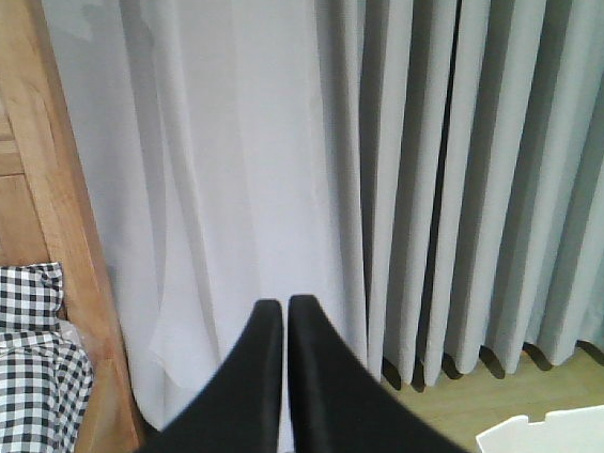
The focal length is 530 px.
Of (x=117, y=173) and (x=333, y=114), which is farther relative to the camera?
(x=333, y=114)

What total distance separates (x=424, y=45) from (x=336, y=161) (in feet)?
0.860

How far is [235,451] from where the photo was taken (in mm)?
65

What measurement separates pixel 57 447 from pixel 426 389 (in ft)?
3.056

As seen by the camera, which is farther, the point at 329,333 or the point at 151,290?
the point at 151,290

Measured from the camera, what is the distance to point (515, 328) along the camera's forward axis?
1290mm

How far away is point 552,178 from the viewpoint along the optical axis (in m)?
1.100

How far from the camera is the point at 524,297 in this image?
4.084 ft

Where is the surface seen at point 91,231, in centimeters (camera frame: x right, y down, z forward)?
(-32.5, 0.8, 81.1)

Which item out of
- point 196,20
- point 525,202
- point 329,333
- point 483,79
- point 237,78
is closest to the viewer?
point 329,333

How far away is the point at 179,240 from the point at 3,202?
0.904 feet

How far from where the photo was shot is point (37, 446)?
607 millimetres

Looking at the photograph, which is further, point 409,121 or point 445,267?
point 445,267

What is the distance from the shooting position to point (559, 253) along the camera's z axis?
49.74 inches

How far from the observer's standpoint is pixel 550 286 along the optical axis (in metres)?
1.311

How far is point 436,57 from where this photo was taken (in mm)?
940

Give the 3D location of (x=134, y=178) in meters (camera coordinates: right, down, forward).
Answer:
(-0.284, -0.081, 0.889)

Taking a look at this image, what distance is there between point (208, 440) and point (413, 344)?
1253 mm

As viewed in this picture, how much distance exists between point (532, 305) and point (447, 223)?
1.122 feet

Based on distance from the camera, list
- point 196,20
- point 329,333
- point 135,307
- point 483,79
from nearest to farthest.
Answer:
point 329,333
point 196,20
point 135,307
point 483,79

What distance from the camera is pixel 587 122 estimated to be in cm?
110.7

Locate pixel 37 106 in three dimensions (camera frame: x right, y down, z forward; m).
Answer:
(-0.350, -0.160, 0.690)

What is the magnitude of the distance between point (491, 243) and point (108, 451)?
842 millimetres
